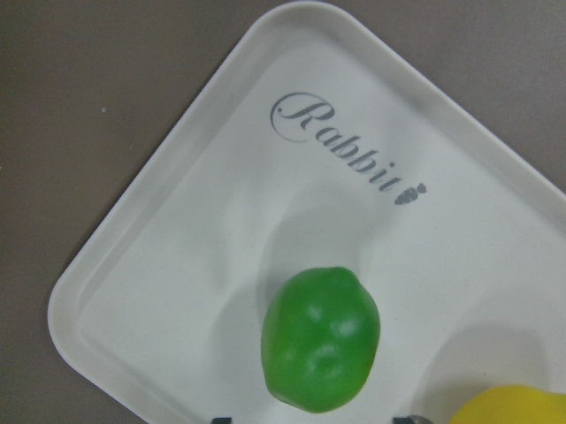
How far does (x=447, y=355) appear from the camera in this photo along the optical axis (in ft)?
0.723

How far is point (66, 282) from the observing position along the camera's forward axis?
20.6 cm

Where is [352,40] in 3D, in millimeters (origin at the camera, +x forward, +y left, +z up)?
(197, -33, 84)

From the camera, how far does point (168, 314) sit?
218 millimetres

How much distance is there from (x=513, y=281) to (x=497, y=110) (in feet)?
0.292

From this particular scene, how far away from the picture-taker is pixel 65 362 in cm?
22.4

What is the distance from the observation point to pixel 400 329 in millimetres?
219

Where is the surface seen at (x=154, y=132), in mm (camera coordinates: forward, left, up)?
(210, 66, 42)

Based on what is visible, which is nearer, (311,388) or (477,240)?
(311,388)

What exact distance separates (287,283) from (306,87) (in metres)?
0.097

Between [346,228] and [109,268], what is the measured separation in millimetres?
125

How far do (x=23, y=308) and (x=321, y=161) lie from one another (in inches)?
7.00

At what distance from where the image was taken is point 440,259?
215mm

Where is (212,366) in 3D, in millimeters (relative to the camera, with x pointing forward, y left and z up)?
(221, 38, -82)

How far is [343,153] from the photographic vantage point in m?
0.208

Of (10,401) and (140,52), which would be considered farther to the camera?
(10,401)

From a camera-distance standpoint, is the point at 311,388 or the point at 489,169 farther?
the point at 489,169

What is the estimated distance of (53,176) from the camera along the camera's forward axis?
8.37 inches

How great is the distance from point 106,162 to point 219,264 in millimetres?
78

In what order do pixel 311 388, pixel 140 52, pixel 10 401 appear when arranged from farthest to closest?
1. pixel 10 401
2. pixel 140 52
3. pixel 311 388

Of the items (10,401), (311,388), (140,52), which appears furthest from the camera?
(10,401)

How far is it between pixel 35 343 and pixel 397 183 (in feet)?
0.694

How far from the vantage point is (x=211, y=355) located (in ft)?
0.722
